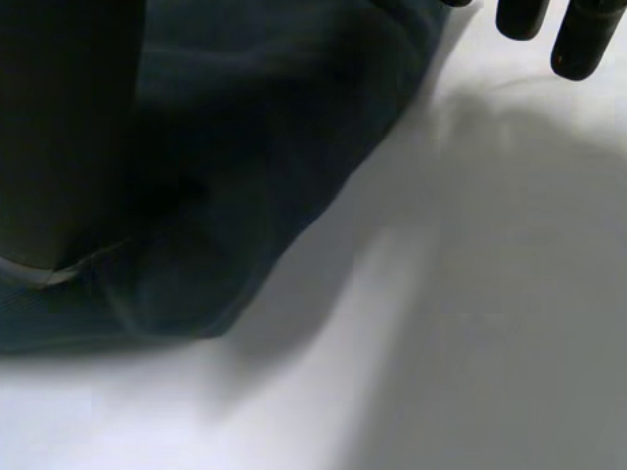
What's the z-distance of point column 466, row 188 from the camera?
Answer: 15.3 cm
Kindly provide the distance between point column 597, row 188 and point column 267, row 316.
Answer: 9.9 cm
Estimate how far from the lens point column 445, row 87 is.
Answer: 20.6 cm
